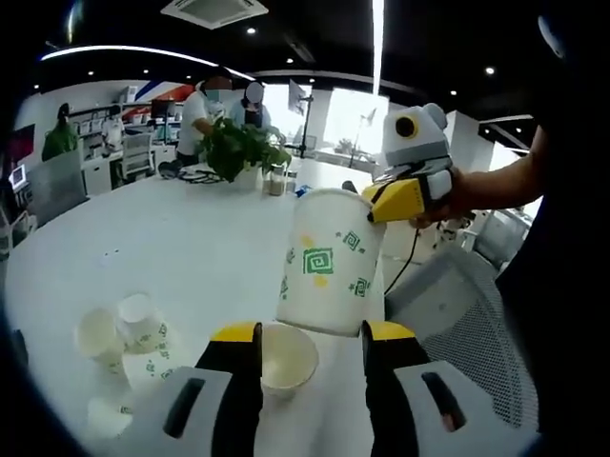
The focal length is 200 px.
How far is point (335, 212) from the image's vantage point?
12.1 centimetres

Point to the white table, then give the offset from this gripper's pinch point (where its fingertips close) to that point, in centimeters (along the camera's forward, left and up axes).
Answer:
(172, 239), offset (29.7, 34.1, 2.1)

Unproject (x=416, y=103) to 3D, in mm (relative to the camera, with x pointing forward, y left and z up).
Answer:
(4139, -2869, 3371)

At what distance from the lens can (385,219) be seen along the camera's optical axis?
0.126 metres

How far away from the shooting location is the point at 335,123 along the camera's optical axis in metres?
4.993

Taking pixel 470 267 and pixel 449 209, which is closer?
pixel 449 209

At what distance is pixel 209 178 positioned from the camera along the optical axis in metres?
0.910

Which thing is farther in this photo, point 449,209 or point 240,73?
point 240,73

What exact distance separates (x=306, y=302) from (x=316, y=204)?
0.060 meters

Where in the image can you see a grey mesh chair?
[457, 313]

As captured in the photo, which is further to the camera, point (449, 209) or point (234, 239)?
point (234, 239)

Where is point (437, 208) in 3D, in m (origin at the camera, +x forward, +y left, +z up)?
(0.203, -0.150, 0.022)

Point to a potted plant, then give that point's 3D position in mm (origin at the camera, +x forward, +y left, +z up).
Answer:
(238, 148), at (643, 252, 282)

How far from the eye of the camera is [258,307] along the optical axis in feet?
1.009

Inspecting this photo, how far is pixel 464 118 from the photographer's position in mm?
3128

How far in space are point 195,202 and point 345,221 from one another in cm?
68.2

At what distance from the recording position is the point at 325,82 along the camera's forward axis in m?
4.634

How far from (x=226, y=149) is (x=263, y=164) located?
0.177 metres

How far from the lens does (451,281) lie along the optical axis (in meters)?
0.265

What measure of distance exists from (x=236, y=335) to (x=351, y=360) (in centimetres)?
23.0
